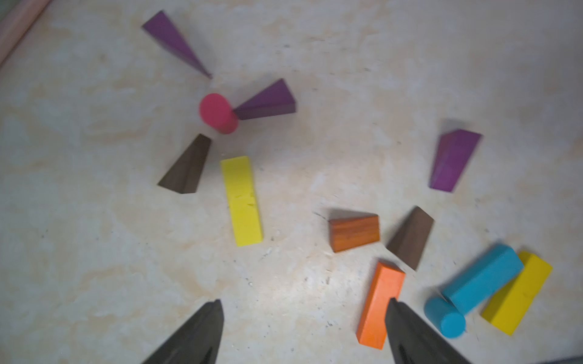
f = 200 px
If I nudge the orange bar at column 389, row 277 away from the yellow bar at column 237, row 173, which way does it travel in the photo, left or right?
right
If the robot clears objects from left to right in the image, which does it pick first, the orange bar at column 389, row 277 or the yellow bar at column 237, row 173?
the yellow bar
If pixel rows were numbered from the bottom of the photo upward, which of the yellow bar at column 237, row 173 or the orange bar at column 389, row 277 would sit on a lower-numbered row?
the orange bar
